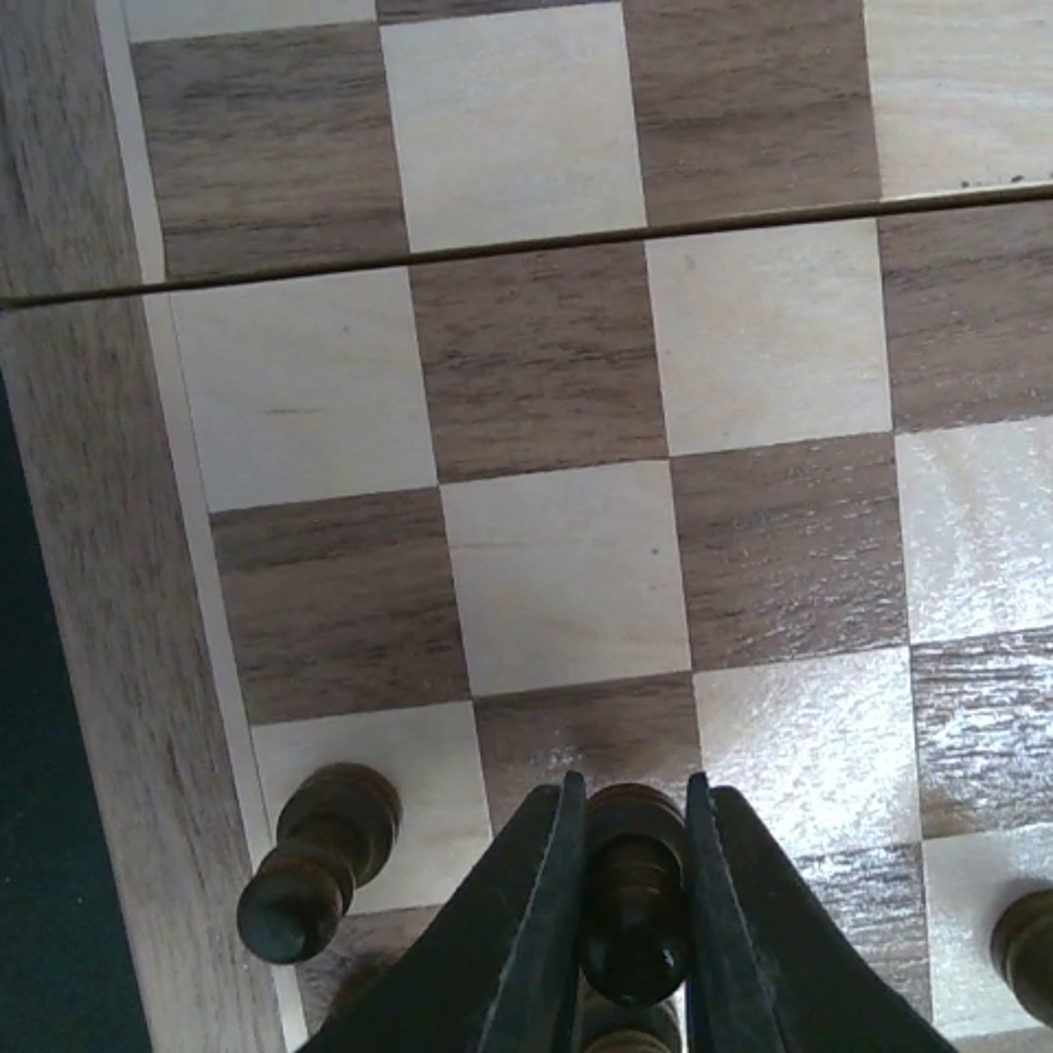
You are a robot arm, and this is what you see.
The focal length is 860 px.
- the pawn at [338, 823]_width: 1.1 centimetres.
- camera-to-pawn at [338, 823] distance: 10.8 centimetres.
